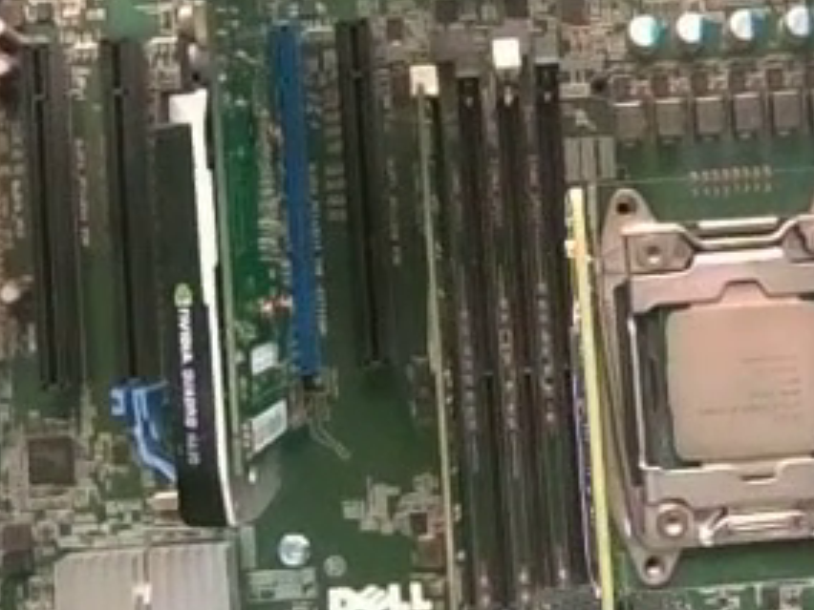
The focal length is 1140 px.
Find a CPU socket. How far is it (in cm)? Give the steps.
Pixel: (752, 428)
Edges: (736, 218), (763, 540)
Apparent span = √((763 - 736)² + (540 - 218)²) = 323 px
Physical span ≈ 8.4 cm
Depth = focal length × physical span / apparent span = 1140 × 8.4 / 323 = 29.6 cm
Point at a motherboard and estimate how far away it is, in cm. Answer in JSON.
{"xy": [439, 284], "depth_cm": 29.7}
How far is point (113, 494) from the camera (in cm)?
29.4
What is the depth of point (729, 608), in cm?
29.7
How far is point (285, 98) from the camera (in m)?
0.29
